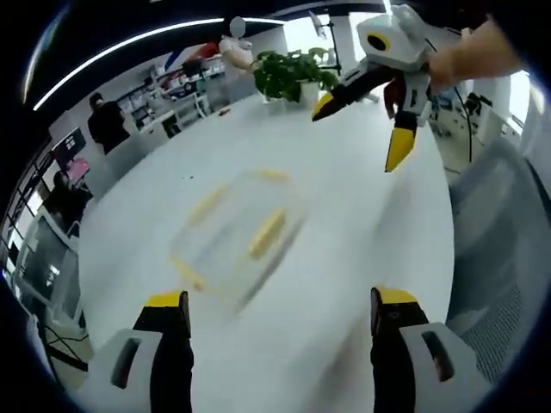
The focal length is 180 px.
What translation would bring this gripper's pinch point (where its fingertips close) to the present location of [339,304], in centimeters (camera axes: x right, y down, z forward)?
(7.2, 6.2, 5.9)

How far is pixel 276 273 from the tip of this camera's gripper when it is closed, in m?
0.110

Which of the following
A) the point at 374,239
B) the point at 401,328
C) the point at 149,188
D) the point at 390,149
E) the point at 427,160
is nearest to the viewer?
the point at 401,328

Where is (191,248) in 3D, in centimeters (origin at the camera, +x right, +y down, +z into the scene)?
(-15.2, 7.0, 28.3)

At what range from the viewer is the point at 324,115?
0.226 meters

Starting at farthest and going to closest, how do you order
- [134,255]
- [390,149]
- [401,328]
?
1. [134,255]
2. [390,149]
3. [401,328]

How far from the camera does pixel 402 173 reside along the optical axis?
0.312 meters

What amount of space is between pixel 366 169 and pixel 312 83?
0.502 metres

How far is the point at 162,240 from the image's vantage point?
0.310 meters

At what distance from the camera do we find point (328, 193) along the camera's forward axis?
1.026ft

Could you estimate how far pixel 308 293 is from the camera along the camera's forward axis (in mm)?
201

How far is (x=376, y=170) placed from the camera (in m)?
0.332

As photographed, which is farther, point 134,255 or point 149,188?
point 149,188

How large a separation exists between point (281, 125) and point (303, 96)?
204 millimetres

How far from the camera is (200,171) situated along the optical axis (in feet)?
1.533

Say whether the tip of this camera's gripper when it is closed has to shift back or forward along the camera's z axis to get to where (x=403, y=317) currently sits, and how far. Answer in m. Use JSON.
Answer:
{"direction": "back", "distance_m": 0.065}

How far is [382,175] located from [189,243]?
38.5 cm

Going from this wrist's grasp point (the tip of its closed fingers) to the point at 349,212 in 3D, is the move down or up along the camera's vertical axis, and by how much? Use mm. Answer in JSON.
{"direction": "up", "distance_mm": 42}

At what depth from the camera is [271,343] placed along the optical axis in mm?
164

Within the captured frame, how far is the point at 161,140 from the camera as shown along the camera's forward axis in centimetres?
213.4

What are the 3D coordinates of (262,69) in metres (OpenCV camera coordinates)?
(-0.072, -0.555, 0.578)

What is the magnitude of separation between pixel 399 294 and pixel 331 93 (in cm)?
24.4

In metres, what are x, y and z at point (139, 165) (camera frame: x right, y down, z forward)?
(-0.711, -0.212, 0.708)

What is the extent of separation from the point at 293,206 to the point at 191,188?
0.271m

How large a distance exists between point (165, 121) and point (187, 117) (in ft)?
1.194
